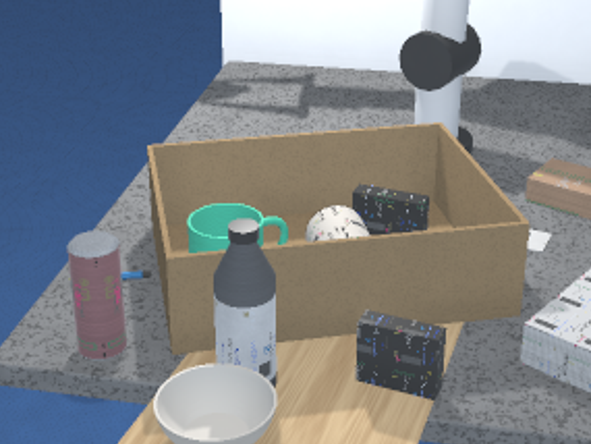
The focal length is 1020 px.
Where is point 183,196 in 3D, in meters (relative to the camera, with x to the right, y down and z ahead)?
(-0.149, -0.035, 1.360)

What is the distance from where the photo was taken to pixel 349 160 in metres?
1.385

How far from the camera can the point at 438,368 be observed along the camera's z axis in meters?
1.034

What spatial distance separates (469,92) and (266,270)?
3.094ft

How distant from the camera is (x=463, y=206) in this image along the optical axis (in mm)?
1322

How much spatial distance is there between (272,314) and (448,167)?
0.441 meters

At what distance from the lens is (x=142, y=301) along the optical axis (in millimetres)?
1214

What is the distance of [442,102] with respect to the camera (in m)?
1.513

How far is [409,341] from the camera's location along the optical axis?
1.029 m

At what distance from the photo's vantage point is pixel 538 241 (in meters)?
1.341

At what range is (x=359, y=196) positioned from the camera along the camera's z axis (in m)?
1.308

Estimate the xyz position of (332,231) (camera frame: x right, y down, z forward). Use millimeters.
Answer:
(44, 11, 1215)

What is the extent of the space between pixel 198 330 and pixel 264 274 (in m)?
0.151

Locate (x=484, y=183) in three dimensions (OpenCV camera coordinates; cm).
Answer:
(22.8, -4.7, 124.1)

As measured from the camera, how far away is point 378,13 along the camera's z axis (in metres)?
1.887
